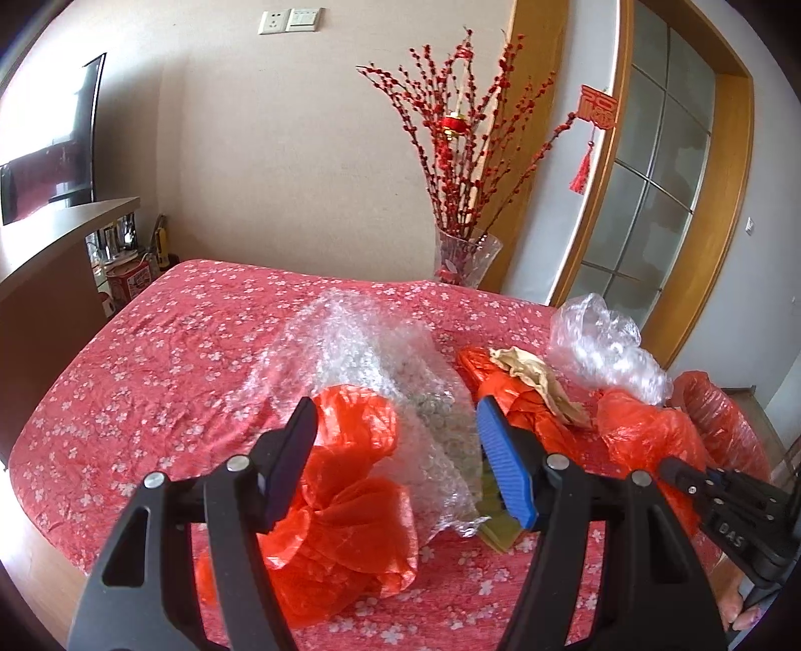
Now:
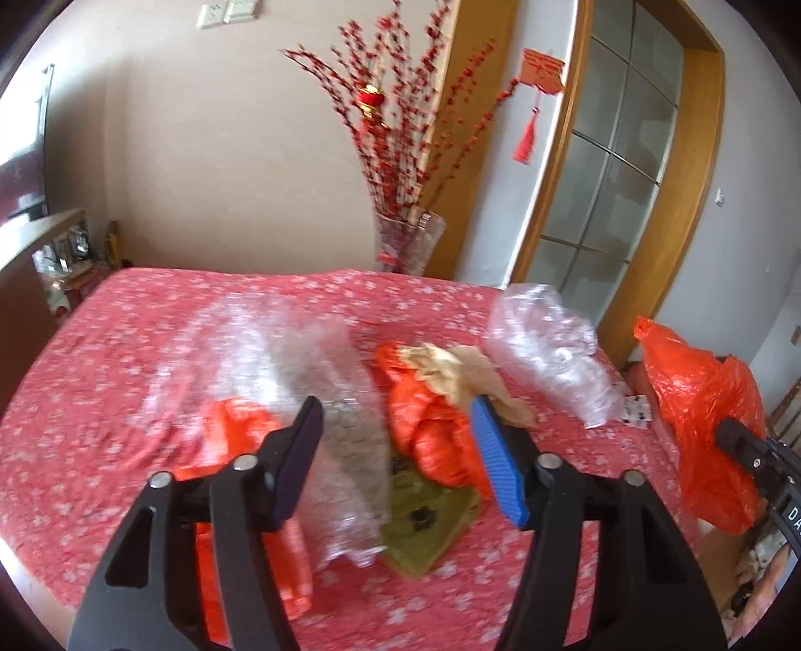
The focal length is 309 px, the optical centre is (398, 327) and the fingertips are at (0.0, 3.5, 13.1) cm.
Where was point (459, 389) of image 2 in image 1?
[546, 384]
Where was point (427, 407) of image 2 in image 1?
[515, 400]
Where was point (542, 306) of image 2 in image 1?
[596, 317]
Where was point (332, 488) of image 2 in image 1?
[437, 468]
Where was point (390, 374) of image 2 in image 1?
[475, 373]
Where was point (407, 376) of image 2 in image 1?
[491, 375]
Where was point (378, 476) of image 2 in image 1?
[472, 460]
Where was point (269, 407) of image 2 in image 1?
[381, 394]
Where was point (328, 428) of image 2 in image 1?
[428, 417]
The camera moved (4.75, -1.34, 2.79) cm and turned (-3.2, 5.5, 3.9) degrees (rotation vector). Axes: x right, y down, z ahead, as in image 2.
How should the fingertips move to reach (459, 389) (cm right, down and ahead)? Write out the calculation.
In image 1: (546, 384)
Lens distortion: too large to triangulate
Estimated depth ≈ 16.9 cm
Right of the camera = (x − centre x) × depth / focal length = (459 − 398) × 16.9 / 309 = 3.3 cm
Down from the camera = (y − centre y) × depth / focal length = (389 − 327) × 16.9 / 309 = 3.4 cm
From the fingertips = (right, down, depth) − fingertips = (3.3, 3.4, 16.9) − (0.0, 3.5, 13.1) = (3.3, -0.1, 3.8) cm
Is that point where the fingertips would close? no
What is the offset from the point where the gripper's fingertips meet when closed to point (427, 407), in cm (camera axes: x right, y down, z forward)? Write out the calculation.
In image 1: (515, 400)
Lens distortion: too large to triangulate
Estimated depth ≈ 18.5 cm
Right of the camera = (x − centre x) × depth / focal length = (427 − 398) × 18.5 / 309 = 1.7 cm
Down from the camera = (y − centre y) × depth / focal length = (407 − 327) × 18.5 / 309 = 4.8 cm
From the fingertips = (right, down, depth) − fingertips = (1.7, 4.8, 18.5) − (0.0, 3.5, 13.1) = (1.7, 1.3, 5.4) cm
Is that point where the fingertips would close? no
